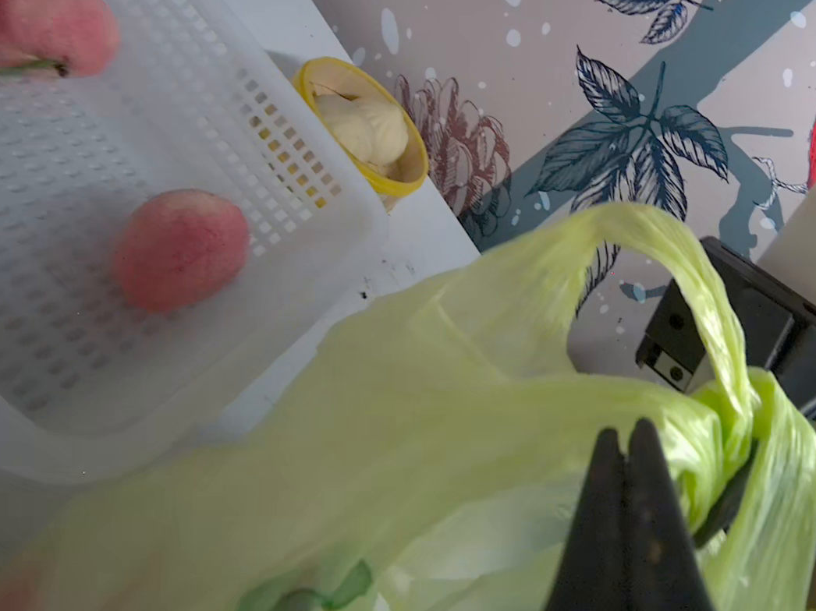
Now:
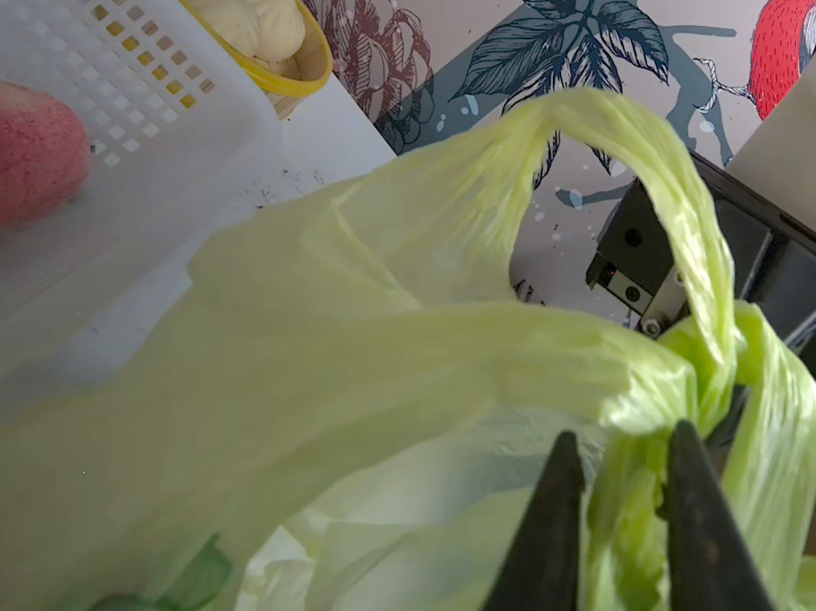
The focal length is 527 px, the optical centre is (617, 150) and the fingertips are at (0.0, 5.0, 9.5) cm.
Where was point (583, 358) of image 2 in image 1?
[627, 412]
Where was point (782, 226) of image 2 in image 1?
[805, 313]
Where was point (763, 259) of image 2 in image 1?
[785, 339]
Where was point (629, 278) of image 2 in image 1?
[672, 358]
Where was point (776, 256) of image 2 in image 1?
[797, 338]
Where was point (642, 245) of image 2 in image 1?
[683, 328]
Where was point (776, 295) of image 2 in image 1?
[795, 370]
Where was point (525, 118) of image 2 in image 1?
[578, 225]
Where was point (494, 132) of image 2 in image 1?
[556, 234]
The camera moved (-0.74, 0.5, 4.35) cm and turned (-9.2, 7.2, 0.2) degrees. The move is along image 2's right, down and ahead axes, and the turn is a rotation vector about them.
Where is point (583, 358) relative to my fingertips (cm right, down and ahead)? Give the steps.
Same point in image 1: (627, 412)
Lens distortion: small, but non-square pixels can throw off triangulation
Depth by eye ≈ 9.1 cm
Right of the camera ≈ -0.6 cm
Down from the camera ≈ 3.4 cm
From the fingertips = (right, down, depth) - fingertips = (-0.6, 3.4, 9.1) - (0.0, 5.0, 9.5) = (-0.6, -1.6, -0.4) cm
Would the fingertips close on that exact spot? maybe
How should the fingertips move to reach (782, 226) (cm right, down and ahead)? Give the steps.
Same point in image 1: (805, 313)
Lens distortion: small
With the camera's turn undone = (805, 313) rotated by (9.2, -7.2, -0.2) degrees = (728, 219)
Shift in x = 728 - 782 = -54 px
Pixels from centre = 728 - 617 = 111 px
Depth = (focal length · move right - pixels from centre · move ahead) / shift = (527 · (-0.74) - 111 · 4.35) / (-54) = (-389.98 - 482.85) / (-54) = -872.83 / (-54) = 16.2 cm
Right of the camera = (x - centre x) · depth / focal length = (782 - 617) · 16.2 / 527 = 5.1 cm
Down from the camera = (y - centre y) · depth / focal length = (226 - 150) · 16.2 / 527 = 2.3 cm
From the fingertips = (right, down, depth) - fingertips = (5.1, 2.3, 16.2) - (0.0, 5.0, 9.5) = (5.1, -2.7, 6.7) cm
Would the fingertips close on that exact spot? no
